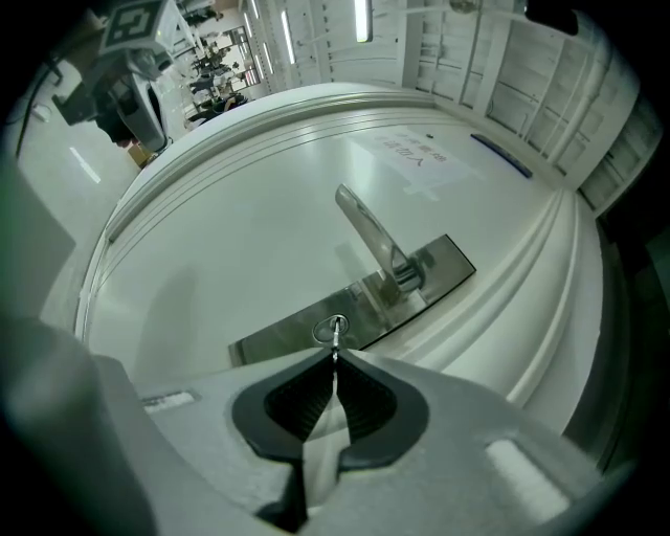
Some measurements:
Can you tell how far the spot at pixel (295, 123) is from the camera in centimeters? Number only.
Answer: 50.3
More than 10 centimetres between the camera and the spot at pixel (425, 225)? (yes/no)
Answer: yes
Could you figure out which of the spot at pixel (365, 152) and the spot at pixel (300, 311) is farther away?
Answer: spot at pixel (365, 152)
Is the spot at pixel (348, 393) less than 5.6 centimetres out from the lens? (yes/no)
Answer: no
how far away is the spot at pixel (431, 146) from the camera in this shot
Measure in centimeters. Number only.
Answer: 34.3
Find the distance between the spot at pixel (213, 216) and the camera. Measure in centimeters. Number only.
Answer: 27.4
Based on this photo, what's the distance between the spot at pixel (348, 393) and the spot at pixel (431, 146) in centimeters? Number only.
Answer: 56.3
